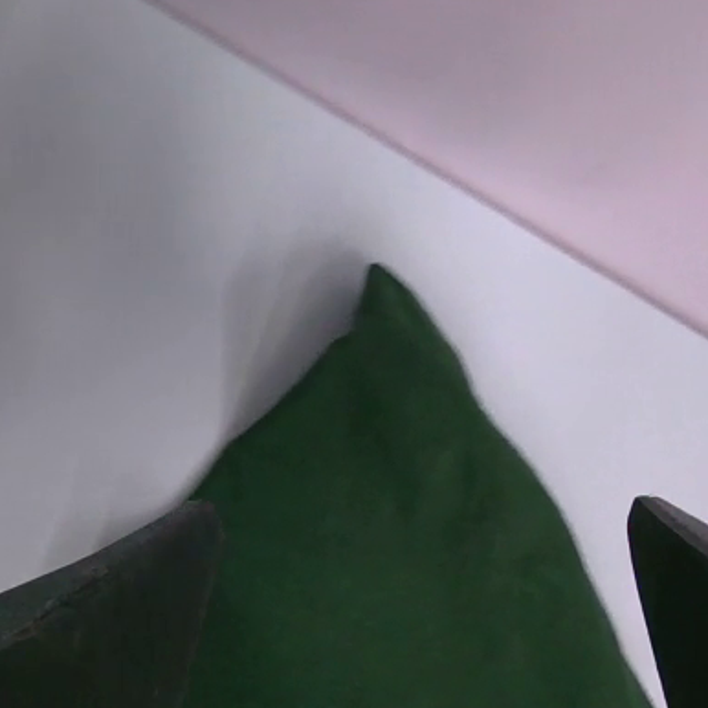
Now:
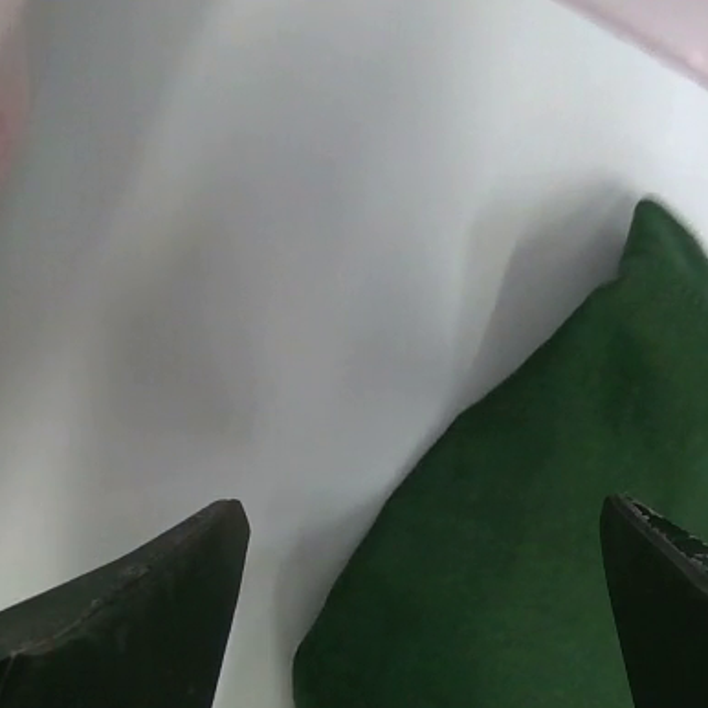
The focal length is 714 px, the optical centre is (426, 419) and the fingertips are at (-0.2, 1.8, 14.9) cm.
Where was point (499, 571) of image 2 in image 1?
[270, 575]
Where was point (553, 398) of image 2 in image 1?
[307, 429]
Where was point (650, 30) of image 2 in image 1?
[369, 119]
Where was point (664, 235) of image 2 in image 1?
[390, 295]
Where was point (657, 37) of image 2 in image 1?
[377, 127]
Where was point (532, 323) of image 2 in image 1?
[287, 365]
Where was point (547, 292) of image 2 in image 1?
[298, 339]
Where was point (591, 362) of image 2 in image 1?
[337, 400]
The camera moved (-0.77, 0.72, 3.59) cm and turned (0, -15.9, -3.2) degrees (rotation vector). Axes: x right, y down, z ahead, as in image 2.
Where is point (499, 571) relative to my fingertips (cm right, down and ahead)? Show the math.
Match in image 1: (270, 575)
Lens distortion: small
With the camera's turn undone = (270, 575) rotated by (0, 15.9, 3.2) degrees = (462, 568)
Parallax in x = 462 - 499 = -37 px
Pixels from centre = 462 - 426 = 36 px
Depth = (focal length * move right - pixels from centre * move ahead) / parallax = (714 * (-0.77) - 36 * 3.59) / (-37) = (-549.78 - 129.24) / (-37) = -679.02 / (-37) = 18.4 cm
Right of the camera = (x - centre x) * depth / focal length = (499 - 426) * 18.4 / 714 = 1.9 cm
Down from the camera = (y - centre y) * depth / focal length = (571 - 419) * 18.4 / 714 = 3.9 cm
Offset = (right, down, depth) - fingertips = (1.9, 3.9, 18.4) - (-0.2, 1.8, 14.9) = (2.1, 2.1, 3.5) cm
Would closing now pinch that exact spot? no
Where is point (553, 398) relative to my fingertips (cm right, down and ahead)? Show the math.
Match in image 1: (307, 429)
Lens distortion: small
With the camera's turn undone = (307, 429) rotated by (0, 15.9, 3.2) degrees = (506, 428)
Parallax in x = 506 - 553 = -47 px
Pixels from centre = 506 - 426 = 80 px
Depth = (focal length * move right - pixels from centre * move ahead) / parallax = (714 * (-0.77) - 80 * 3.59) / (-47) = (-549.78 - 287.2) / (-47) = -836.98 / (-47) = 17.8 cm
Right of the camera = (x - centre x) * depth / focal length = (553 - 426) * 17.8 / 714 = 3.2 cm
Down from the camera = (y - centre y) * depth / focal length = (398 - 419) * 17.8 / 714 = -0.5 cm
Offset = (right, down, depth) - fingertips = (3.2, -0.5, 17.8) - (-0.2, 1.8, 14.9) = (3.4, -2.3, 2.9) cm
Would closing now pinch that exact spot? no
